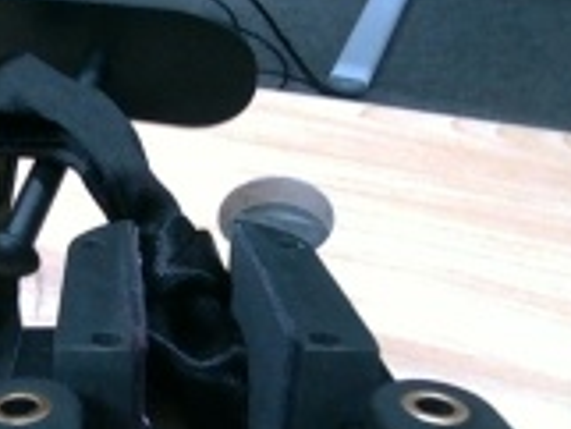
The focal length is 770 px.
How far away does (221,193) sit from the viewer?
35.5 cm

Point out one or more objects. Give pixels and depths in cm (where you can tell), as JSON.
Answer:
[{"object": "black strap", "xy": [79, 129], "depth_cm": 10.0}, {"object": "small pale disc", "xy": [281, 210]}]

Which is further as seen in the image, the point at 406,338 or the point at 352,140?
the point at 352,140

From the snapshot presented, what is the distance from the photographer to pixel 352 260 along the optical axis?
330 millimetres

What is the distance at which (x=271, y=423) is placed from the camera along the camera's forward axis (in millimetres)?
81

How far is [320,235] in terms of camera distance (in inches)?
13.34

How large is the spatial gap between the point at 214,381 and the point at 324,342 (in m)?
0.02

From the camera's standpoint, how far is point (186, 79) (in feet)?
0.40

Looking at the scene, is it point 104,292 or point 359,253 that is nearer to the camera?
point 104,292

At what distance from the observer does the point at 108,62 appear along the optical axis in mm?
109

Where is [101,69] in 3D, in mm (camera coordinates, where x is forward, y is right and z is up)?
(106, -26, 20)

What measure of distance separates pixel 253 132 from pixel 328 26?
47.38 inches

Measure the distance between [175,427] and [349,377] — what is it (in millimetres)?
24

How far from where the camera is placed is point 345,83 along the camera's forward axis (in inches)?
54.83

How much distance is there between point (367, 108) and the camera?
1.304 feet

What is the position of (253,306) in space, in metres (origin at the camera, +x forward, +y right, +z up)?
(0.092, -0.004, -0.011)

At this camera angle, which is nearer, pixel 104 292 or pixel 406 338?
pixel 104 292

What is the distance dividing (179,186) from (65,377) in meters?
0.29
